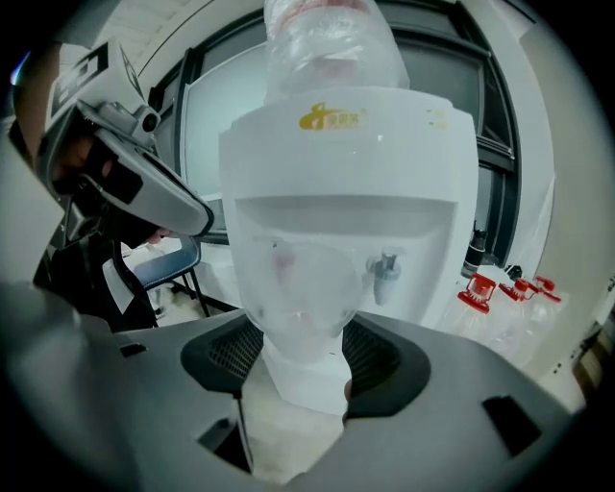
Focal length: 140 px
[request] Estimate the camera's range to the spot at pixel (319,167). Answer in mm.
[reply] 123
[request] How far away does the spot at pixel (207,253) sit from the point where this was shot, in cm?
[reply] 94.3
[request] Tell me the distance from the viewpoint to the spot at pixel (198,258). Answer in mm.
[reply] 722
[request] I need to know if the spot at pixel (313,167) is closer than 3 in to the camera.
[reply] nope
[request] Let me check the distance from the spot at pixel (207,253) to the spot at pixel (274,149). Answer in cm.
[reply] 107.8
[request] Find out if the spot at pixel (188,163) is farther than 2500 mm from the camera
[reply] nope
